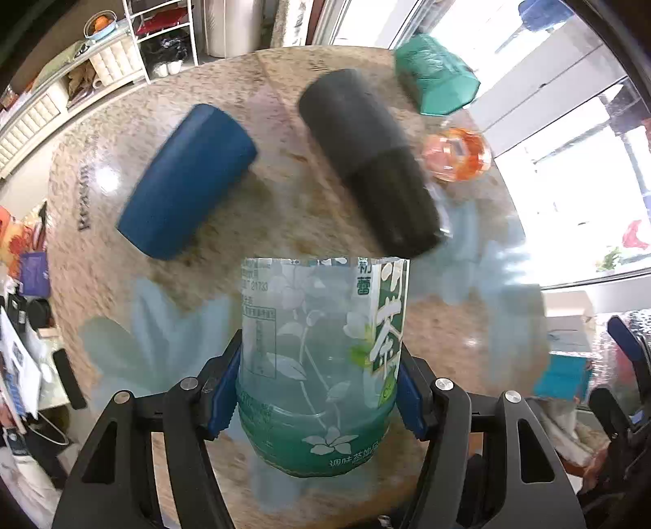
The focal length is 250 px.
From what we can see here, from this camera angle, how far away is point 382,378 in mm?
69

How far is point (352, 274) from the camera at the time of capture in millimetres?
61

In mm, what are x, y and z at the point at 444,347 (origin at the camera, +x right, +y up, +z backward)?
(111, -69, -197)

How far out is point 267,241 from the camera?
0.174m

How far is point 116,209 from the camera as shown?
0.148 metres

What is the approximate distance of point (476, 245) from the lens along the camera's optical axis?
0.220 metres

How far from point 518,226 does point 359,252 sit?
0.239m

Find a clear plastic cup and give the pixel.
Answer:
[322,366]

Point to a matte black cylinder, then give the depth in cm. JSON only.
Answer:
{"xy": [366, 163], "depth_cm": 14.4}

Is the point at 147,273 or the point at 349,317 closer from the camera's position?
the point at 349,317

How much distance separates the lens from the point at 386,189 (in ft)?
0.474

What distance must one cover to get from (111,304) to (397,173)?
224mm

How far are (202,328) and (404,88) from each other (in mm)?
325

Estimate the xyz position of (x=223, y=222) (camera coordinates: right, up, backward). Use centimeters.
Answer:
(-7.0, 3.4, -16.9)

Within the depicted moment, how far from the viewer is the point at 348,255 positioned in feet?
0.609

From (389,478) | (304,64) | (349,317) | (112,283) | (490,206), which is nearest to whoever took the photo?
(349,317)

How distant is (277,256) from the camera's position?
174 millimetres

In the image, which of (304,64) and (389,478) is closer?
(389,478)

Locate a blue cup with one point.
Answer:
[187, 183]

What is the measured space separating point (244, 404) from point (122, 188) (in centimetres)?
19.6
